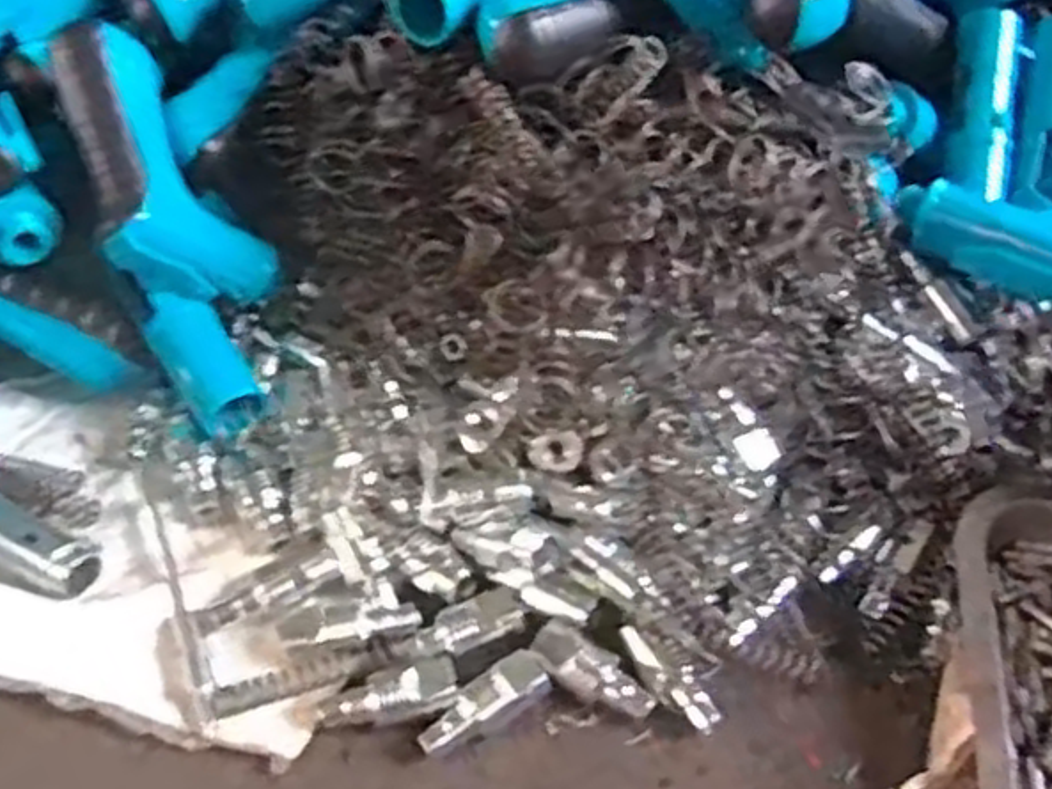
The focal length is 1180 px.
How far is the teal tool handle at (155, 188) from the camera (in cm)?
53.8
